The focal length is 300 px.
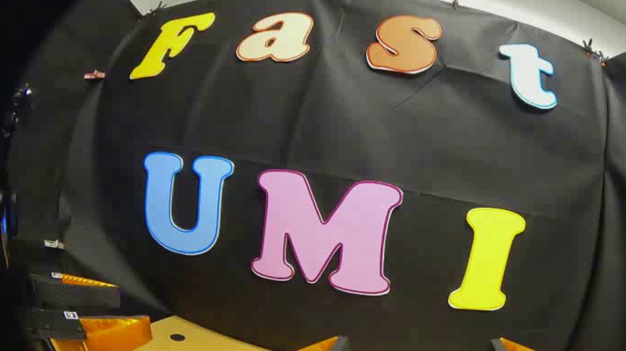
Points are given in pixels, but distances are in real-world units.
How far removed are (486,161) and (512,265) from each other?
0.318 meters

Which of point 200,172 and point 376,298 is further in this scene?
point 200,172

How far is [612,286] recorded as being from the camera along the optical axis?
0.409 meters

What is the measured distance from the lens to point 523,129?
0.613m

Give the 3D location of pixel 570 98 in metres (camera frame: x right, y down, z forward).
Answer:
(0.732, -0.311, 0.597)

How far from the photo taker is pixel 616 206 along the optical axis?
477 millimetres

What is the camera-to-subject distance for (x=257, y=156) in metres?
0.753

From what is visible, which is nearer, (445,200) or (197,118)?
(445,200)

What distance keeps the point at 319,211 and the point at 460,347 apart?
0.571 metres

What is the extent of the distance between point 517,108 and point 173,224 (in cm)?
102.8

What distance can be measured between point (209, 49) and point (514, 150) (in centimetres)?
98.9

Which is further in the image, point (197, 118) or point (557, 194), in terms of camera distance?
point (197, 118)

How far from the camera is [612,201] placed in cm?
49.3

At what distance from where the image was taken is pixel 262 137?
2.487ft

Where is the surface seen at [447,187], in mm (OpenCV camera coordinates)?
(317, 28, 635)

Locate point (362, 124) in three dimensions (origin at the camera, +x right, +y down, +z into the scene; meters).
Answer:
(0.115, -0.142, 0.703)

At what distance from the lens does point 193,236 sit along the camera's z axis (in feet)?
2.510

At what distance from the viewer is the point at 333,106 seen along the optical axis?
28.52 inches

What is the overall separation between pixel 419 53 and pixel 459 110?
0.219m

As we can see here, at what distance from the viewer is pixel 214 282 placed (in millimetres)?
759

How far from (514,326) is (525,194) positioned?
42.8 cm
